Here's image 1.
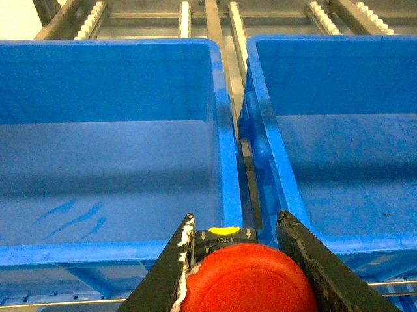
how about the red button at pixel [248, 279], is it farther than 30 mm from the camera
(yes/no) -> yes
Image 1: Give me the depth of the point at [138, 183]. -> Around 417 mm.
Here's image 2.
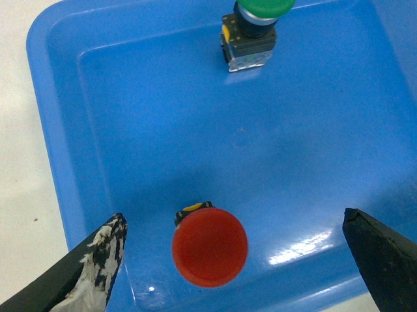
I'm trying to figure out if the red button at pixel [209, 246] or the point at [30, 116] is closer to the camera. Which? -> Pretty sure it's the red button at pixel [209, 246].
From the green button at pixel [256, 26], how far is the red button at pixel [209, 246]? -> About 140 mm, straight-line.
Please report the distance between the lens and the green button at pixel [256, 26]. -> 171 mm, roughly.
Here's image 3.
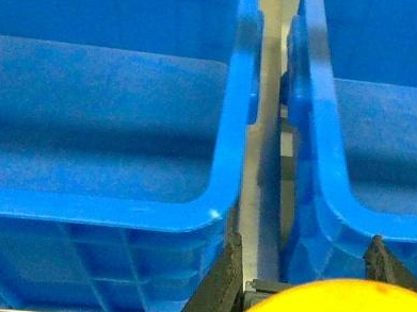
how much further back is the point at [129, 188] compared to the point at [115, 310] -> That's about 98 mm.
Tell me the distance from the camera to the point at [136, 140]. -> About 438 mm.
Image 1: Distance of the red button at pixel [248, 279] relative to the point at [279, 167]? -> ~187 mm
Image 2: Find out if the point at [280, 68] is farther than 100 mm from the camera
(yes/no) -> yes
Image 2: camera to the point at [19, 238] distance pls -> Its depth is about 192 mm.
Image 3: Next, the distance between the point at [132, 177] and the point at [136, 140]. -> 44 mm
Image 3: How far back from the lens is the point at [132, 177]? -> Roughly 411 mm.
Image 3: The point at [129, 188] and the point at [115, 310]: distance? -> Straight line: 125 mm.
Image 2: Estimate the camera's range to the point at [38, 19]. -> Around 186 mm.
